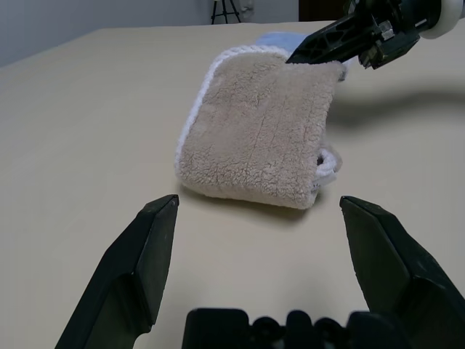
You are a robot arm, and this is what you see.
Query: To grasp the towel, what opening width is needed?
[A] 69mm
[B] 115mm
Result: B
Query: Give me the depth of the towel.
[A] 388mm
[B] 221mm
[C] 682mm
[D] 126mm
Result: B
